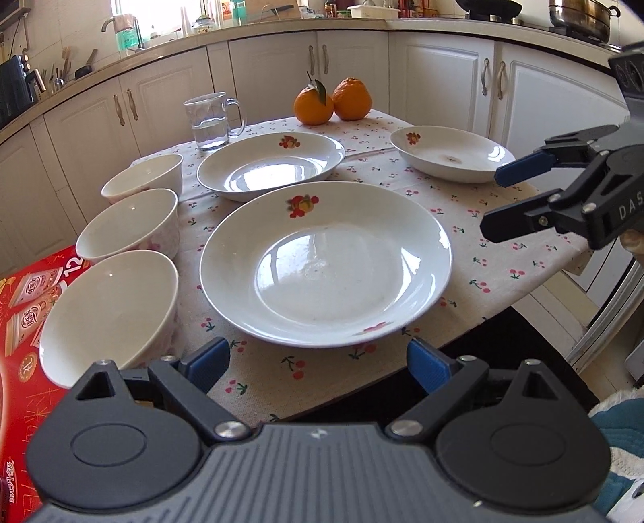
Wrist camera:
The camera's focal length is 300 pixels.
How distant is point (511, 125) from point (266, 212)?
(A) 50.0 cm
(B) 25.7 cm
(C) 97.2 cm
Answer: C
How far is point (311, 85) beyond point (125, 423) as seen from the camera?
(A) 21.0 cm
(B) 42.9 cm
Answer: B
Please report the distance between the lens and point (266, 212).
(A) 13.5 cm
(B) 26.3 cm
Answer: B
